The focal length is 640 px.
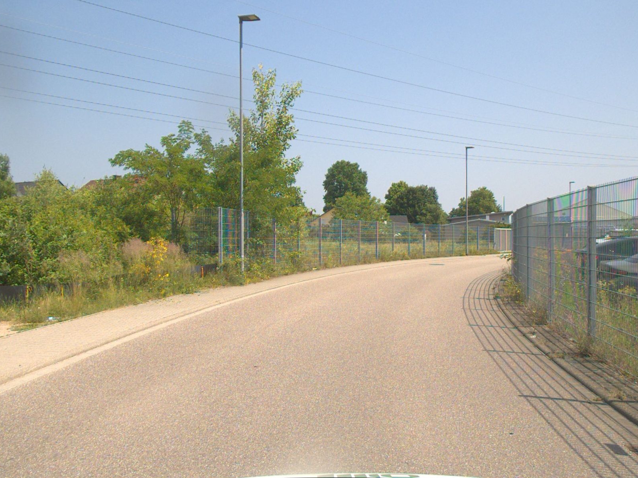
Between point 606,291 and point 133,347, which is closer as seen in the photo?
point 606,291

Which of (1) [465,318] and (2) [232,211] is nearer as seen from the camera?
(1) [465,318]

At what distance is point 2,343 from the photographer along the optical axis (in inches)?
340

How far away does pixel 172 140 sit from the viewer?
21388 millimetres

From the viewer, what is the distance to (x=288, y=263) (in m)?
23.7

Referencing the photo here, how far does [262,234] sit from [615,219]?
628 inches

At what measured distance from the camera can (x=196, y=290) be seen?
51.9ft

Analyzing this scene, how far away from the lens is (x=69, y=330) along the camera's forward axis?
963 cm

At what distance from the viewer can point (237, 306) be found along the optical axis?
13.4m

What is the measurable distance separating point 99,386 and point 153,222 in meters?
15.8

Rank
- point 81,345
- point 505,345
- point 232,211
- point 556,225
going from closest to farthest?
point 81,345 → point 505,345 → point 556,225 → point 232,211

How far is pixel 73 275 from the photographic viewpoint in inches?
493

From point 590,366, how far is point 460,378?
5.70ft

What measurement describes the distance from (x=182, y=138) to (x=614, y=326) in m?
15.9

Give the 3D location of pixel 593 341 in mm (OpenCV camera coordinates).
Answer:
(3488, 1236, 8095)

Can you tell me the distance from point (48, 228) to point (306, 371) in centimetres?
951

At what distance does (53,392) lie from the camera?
626 cm

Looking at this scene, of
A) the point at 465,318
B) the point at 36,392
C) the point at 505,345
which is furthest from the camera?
the point at 465,318

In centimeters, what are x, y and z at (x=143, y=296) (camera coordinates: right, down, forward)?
(-371, 116, 1370)

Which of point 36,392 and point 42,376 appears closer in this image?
point 36,392

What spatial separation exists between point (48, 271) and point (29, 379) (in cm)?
664

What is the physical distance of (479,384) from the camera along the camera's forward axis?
6765 millimetres

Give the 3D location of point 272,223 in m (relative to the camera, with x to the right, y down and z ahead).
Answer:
(-1.68, -0.54, 23.13)
